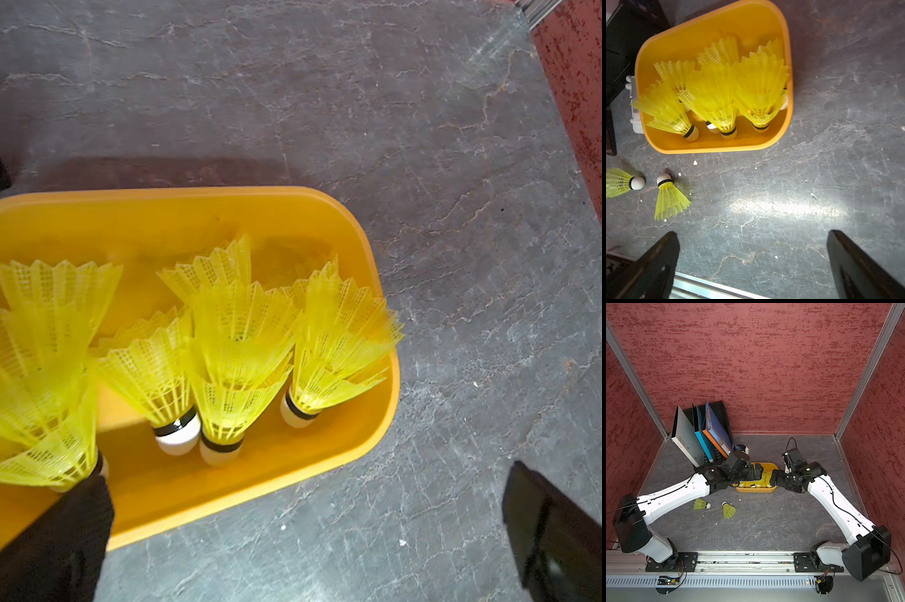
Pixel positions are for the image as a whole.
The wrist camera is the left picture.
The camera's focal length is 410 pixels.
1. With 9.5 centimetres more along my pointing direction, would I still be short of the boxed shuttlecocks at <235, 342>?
yes
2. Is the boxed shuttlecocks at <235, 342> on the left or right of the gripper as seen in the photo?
Left, I think.
